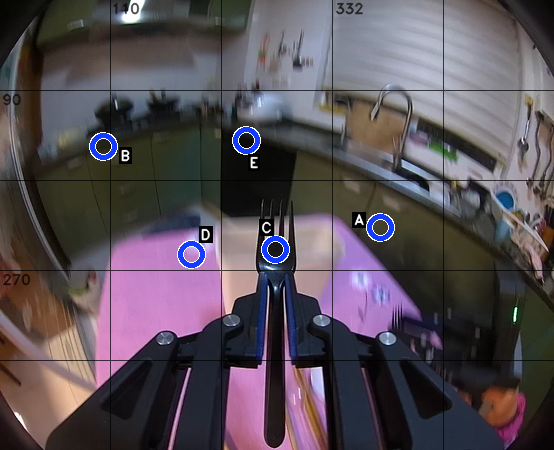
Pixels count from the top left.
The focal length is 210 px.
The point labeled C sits 14 centimetres from the camera.
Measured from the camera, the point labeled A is 82 centimetres away.
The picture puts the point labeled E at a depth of 115 centimetres.
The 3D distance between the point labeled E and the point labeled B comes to 92 centimetres.
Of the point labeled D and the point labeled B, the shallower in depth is the point labeled D.
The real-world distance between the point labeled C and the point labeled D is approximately 32 centimetres.
